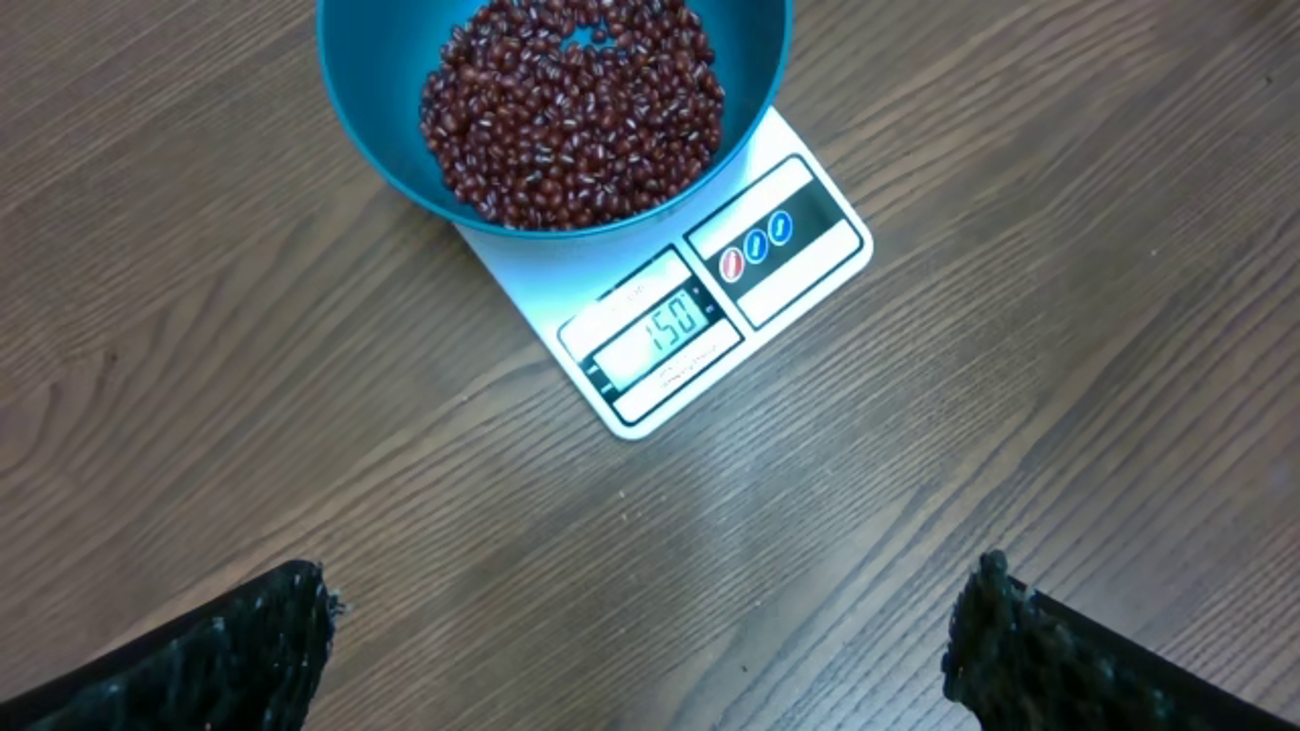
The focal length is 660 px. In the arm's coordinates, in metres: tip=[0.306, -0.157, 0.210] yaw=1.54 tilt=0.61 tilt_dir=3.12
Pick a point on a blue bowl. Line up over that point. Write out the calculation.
Blue bowl: at (380, 37)
Going straight down, the gripper lands at: (652, 509)
Gap right in the image ≈ -0.108 m
Gap up in the image ≈ 0.185 m
Image right, in the arm's axes = (cos(yaw), sin(yaw)) = (cos(1.54), sin(1.54)) = (0.031, 1.000)
Image up, in the arm's axes = (-sin(yaw), cos(yaw)) = (-1.000, 0.031)
Move = gap right · image right + gap up · image up = -0.108 · (0.031, 1.000) + 0.185 · (-1.000, 0.031) = (-0.188, -0.102) m
Goal = tip + move = (0.306, -0.157) + (-0.188, -0.102) = (0.118, -0.259) m
Length of the move = √((-0.188)² + (-0.102)²) = 0.214 m
Lined up to begin with (within 0.02 m)? 0.214 ≥ 0.02, so no
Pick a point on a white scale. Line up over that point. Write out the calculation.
White scale: at (657, 301)
Going straight down, the gripper lands at: (652, 509)
Gap right in the image ≈ 0.001 m
Gap up in the image ≈ 0.094 m
Image right, in the arm's axes = (cos(yaw), sin(yaw)) = (cos(1.54), sin(1.54)) = (0.031, 1.000)
Image up, in the arm's axes = (-sin(yaw), cos(yaw)) = (-1.000, 0.031)
Move = gap right · image right + gap up · image up = 0.001 · (0.031, 1.000) + 0.094 · (-1.000, 0.031) = (-0.094, 0.004) m
Goal = tip + move = (0.306, -0.157) + (-0.094, 0.004) = (0.212, -0.153) m
Length of the move = √((-0.094)² + 0.004²) = 0.094 m
Lined up to begin with (within 0.02 m)? 0.094 ≥ 0.02, so no
